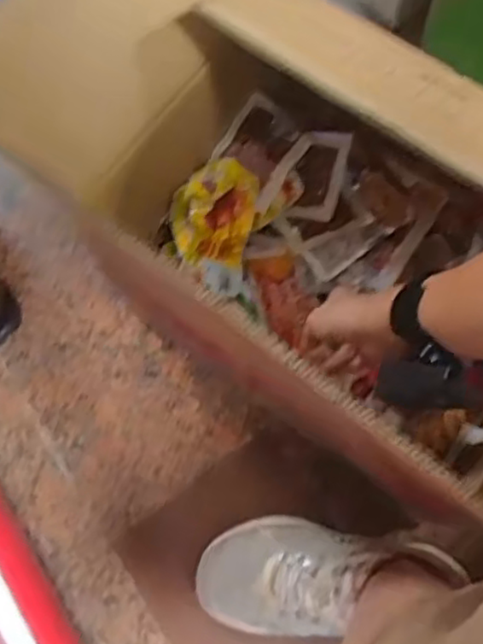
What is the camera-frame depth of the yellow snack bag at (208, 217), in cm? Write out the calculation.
Edges: (226, 156), (226, 264)
Physical size across the view ≈ 11.6 cm
Size in the image = 264 − 156 = 108 px
Focal length ≈ 680 px
Distance from the camera = focal length × physical size / size in the image = 680 × 11.6 / 108 = 73.0 cm
